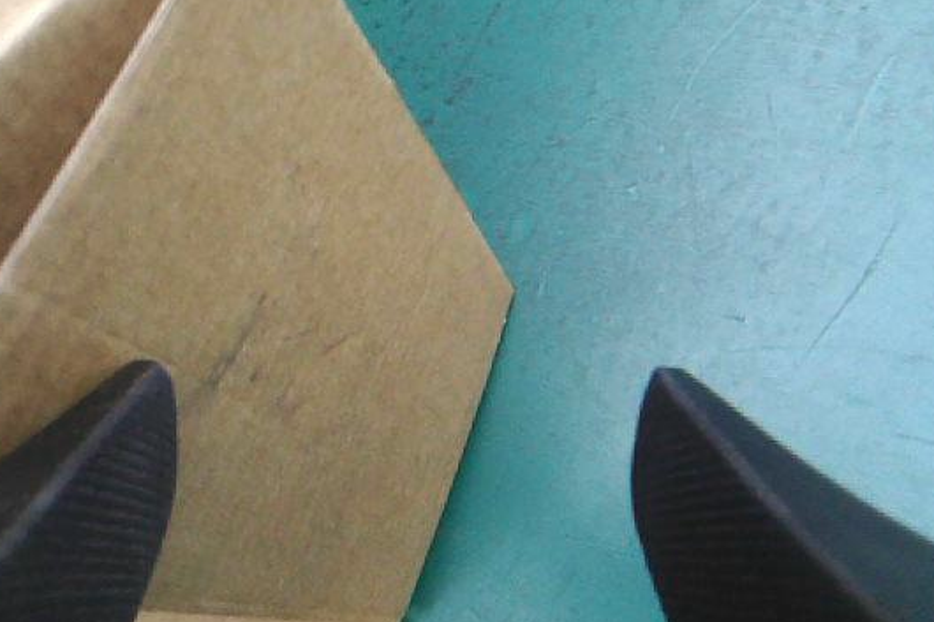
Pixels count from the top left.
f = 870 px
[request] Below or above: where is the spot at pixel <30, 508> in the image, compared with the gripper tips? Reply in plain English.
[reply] In the image, the spot at pixel <30, 508> is below the gripper tips.
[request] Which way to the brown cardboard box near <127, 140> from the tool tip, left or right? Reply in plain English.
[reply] Easy: left.
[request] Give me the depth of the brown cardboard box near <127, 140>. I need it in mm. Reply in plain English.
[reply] About 111 mm.
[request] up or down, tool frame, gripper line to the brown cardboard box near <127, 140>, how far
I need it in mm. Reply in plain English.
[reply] Estimate: 41 mm up.
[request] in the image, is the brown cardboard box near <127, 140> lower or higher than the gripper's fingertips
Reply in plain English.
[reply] The brown cardboard box near <127, 140> is higher in the image.
